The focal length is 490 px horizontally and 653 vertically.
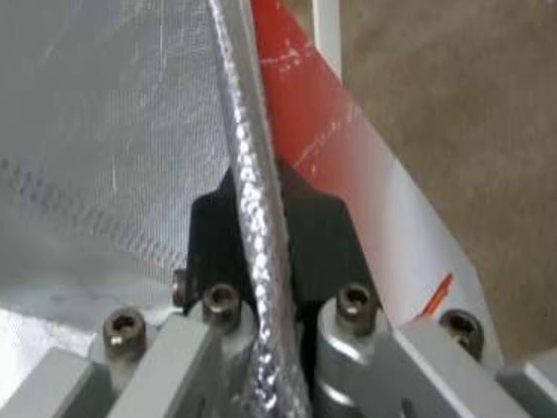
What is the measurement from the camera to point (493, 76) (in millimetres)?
1034

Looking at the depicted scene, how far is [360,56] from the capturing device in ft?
3.815

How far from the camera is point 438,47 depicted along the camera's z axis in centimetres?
112.0

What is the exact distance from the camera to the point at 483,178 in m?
0.901

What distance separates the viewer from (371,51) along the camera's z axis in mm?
1162

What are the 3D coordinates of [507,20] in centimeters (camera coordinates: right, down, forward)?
(50.0, -31.2, 111.8)

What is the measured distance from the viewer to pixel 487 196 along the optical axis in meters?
0.878

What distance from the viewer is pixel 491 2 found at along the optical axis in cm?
116.5

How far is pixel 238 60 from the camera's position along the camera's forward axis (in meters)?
0.115

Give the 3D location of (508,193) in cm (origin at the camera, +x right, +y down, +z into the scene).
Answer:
(38.3, -2.1, 87.2)

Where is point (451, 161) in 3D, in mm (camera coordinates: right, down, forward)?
(313, -67, 936)

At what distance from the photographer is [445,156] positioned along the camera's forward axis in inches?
37.25
